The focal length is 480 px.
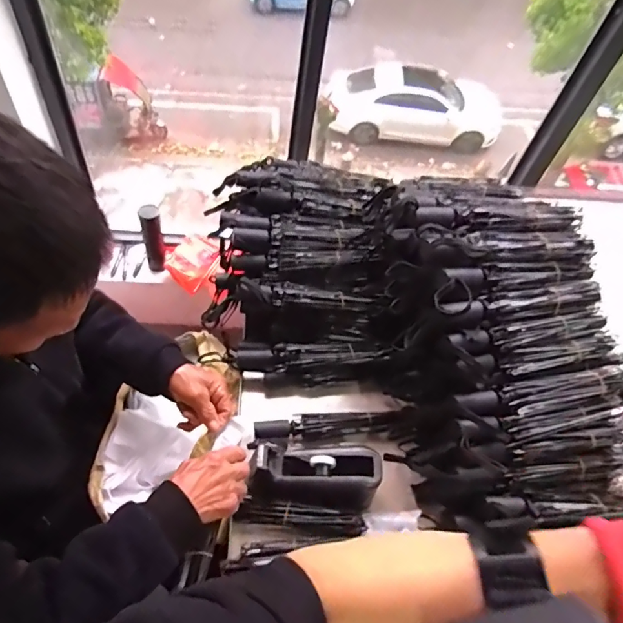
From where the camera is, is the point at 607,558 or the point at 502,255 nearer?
the point at 607,558

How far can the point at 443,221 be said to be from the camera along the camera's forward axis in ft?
2.511

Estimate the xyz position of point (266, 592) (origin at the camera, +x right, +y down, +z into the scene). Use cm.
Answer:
(-2.6, 16.0, 25.6)

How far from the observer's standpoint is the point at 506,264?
73.8cm

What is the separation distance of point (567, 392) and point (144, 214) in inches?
43.92

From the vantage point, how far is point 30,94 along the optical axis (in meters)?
1.128

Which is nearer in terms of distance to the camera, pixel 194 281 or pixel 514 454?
pixel 514 454

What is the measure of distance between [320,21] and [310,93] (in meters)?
0.163

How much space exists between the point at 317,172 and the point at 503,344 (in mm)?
551

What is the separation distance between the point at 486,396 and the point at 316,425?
10.44 inches

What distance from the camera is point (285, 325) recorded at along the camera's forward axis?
88.8 centimetres

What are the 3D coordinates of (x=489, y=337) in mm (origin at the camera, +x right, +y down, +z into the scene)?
(242, 40, 699)

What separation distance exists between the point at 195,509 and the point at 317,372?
35.3 centimetres

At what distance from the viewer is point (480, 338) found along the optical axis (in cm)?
69.4

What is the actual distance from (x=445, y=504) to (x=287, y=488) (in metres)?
0.250

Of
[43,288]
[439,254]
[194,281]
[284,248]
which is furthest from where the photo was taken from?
[194,281]

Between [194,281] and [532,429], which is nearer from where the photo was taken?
[532,429]

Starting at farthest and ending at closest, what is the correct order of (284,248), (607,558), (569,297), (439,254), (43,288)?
1. (284,248)
2. (569,297)
3. (439,254)
4. (43,288)
5. (607,558)

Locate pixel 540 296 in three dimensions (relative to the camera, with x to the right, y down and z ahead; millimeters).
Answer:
(323, -17, 739)

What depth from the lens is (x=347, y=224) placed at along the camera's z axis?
36.56 inches

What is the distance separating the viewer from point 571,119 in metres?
1.298

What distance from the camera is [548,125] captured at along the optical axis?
132.1cm

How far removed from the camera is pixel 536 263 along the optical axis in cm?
75.8
